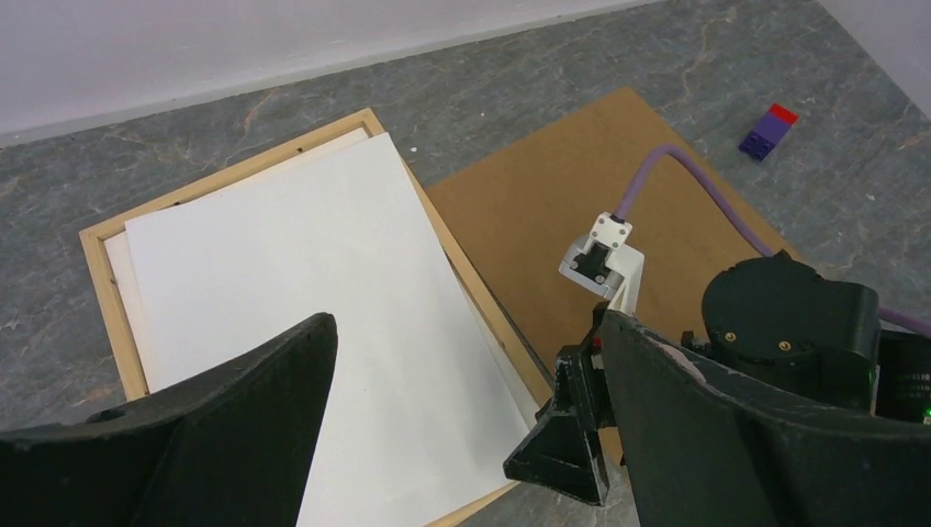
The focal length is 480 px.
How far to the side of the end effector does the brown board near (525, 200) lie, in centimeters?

6.3 centimeters right

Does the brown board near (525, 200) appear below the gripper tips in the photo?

no

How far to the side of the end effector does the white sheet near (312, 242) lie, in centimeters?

16.7 centimeters left

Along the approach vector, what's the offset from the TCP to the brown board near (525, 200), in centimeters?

31.3 centimeters

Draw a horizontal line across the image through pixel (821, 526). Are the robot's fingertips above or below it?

above

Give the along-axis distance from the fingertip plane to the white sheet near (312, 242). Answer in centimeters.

26.0 centimeters

